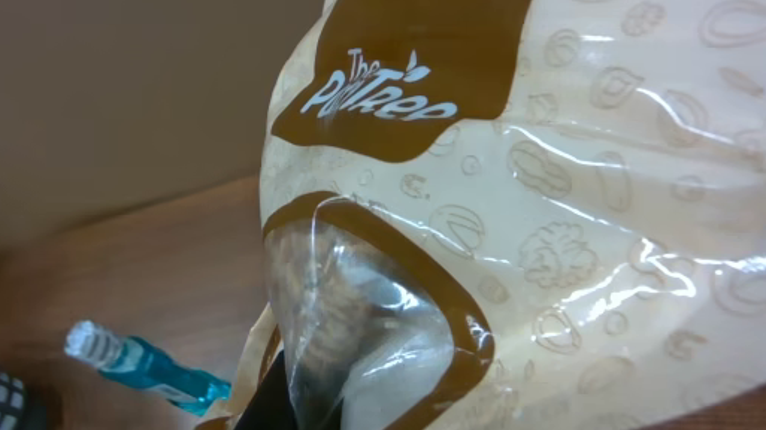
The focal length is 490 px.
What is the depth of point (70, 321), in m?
0.69
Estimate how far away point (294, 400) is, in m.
0.07
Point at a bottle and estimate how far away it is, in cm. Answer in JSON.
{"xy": [129, 360], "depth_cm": 40.2}
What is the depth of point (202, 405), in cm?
47.4
